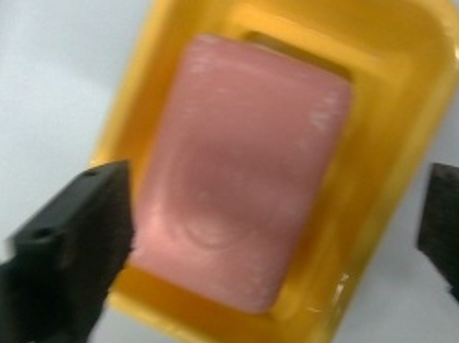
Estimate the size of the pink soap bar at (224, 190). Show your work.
Physical size ≈ 7.6 cm
Opposite edges: (188, 288), (276, 53)
Apparent size = √((276 − 188)² + (288 − 53)²) = 251 px
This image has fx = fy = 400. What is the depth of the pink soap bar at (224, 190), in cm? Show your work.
Depth = focal length × physical size / apparent size = 400 × 7.6 / 251 = 12.1 cm
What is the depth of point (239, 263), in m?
0.119
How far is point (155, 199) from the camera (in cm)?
12.1
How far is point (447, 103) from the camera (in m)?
0.112
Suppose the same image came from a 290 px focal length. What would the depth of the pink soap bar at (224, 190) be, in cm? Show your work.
Depth = focal length × physical size / apparent size = 290 × 7.6 / 251 = 8.8 cm
